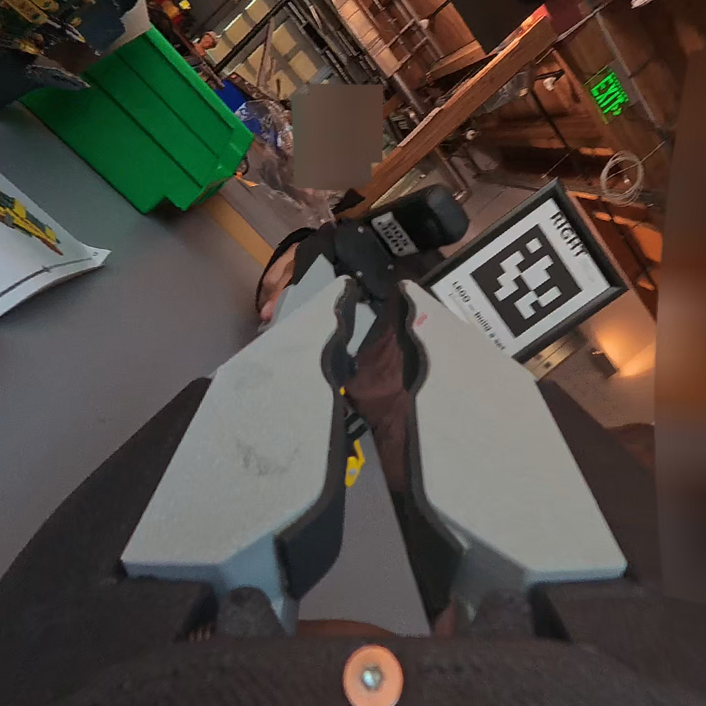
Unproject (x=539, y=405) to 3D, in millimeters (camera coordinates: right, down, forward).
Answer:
(33, 9, 88)

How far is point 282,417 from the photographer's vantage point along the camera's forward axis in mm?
88

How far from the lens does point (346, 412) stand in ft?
1.681

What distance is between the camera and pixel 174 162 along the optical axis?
1.277ft

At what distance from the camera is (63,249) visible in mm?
251

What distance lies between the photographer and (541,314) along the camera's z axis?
90.2 cm

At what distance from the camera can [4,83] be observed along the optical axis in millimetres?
293

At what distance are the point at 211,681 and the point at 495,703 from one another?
28 mm

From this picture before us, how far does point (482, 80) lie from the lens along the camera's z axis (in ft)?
11.930

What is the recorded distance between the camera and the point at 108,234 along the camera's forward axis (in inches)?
12.91

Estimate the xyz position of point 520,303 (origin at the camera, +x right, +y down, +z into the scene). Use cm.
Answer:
(31.1, -9.3, 89.8)

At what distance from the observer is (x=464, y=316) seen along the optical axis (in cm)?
90.7

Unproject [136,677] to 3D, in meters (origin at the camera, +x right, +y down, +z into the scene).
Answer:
(-0.021, 0.032, 0.053)
